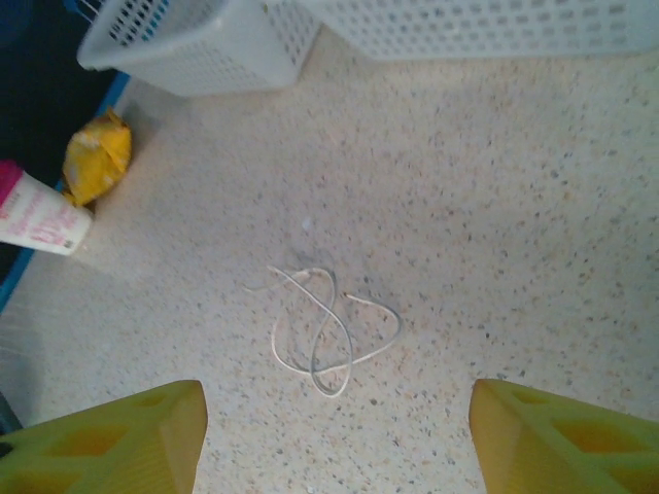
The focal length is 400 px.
Q: Does the yellow snack bag fit in 0.2 m of space side to side? (Y/N)
A: Y.
